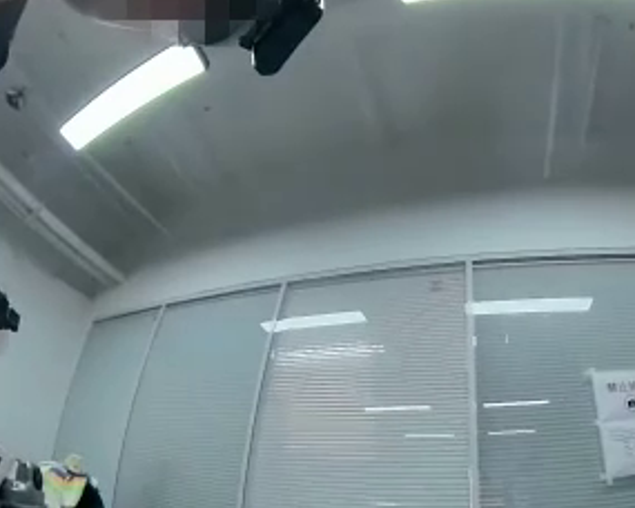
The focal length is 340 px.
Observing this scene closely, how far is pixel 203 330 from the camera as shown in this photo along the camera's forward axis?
7.446 ft

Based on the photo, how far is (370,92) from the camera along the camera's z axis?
2440 millimetres

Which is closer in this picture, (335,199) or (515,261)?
(515,261)

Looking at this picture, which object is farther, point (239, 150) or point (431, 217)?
point (239, 150)

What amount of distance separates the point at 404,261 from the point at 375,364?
59.4 centimetres

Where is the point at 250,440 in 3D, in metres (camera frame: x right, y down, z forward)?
(-0.381, 0.858, 1.586)

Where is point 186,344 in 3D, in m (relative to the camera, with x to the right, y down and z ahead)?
(-0.865, 0.528, 2.283)

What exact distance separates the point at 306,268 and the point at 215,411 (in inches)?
37.18

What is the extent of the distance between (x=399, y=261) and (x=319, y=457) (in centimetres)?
106.9

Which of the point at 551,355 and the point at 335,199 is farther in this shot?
the point at 335,199

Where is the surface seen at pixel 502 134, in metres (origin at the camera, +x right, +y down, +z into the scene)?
(1.196, -0.914, 2.209)

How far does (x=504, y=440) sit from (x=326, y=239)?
62.04 inches

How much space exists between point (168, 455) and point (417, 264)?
5.744 feet

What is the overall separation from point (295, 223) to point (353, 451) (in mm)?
1579

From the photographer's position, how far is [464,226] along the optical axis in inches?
71.41

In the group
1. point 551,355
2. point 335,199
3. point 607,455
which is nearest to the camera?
point 607,455

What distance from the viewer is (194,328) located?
2.33 m

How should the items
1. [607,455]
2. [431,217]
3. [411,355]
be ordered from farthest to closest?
[431,217] > [411,355] > [607,455]

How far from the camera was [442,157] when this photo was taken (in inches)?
90.57

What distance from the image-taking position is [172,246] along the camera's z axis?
3172 mm

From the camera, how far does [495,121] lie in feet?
7.25

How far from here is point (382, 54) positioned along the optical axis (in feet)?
7.38

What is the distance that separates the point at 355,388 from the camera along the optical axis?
1.49 metres
